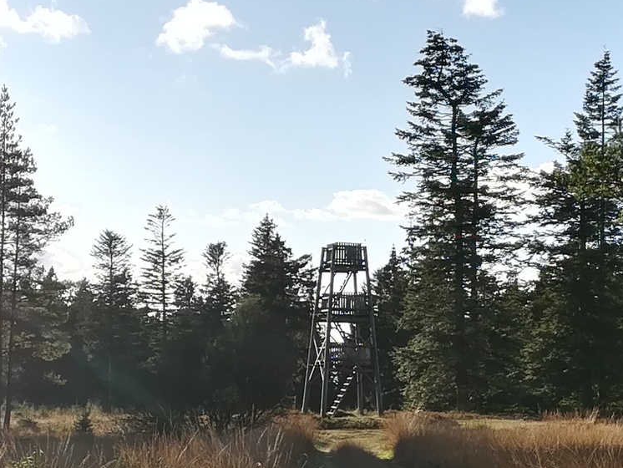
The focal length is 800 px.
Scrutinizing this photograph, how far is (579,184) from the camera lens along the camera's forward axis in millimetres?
9231

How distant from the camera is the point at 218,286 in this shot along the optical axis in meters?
58.5

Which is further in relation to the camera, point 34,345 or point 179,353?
point 34,345

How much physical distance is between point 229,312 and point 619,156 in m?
44.6

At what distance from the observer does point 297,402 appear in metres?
36.6

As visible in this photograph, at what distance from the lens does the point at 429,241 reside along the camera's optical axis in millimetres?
33230

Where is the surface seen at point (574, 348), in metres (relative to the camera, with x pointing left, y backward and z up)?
(-10.59, -31.96, -4.67)

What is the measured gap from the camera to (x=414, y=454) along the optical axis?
16.4 meters

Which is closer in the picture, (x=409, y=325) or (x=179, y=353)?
(x=179, y=353)

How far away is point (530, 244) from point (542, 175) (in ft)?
73.6

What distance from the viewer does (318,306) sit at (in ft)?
102

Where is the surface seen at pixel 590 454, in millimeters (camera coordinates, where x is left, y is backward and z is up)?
(-3838, -10735, -3033)

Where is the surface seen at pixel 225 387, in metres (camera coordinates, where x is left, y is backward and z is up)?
(2.43, -22.08, -4.32)

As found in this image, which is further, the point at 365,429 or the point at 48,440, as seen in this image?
the point at 365,429

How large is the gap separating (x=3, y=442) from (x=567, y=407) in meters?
25.7

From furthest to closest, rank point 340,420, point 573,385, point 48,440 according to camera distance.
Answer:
point 573,385 → point 340,420 → point 48,440

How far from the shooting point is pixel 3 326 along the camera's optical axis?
31.3 m

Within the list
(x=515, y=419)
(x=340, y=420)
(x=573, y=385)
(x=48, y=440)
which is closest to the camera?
(x=48, y=440)

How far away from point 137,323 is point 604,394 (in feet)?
102

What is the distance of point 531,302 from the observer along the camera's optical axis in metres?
35.5

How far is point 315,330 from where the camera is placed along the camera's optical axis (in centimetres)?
3172

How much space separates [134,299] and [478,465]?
1890 inches

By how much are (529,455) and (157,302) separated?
49709 millimetres
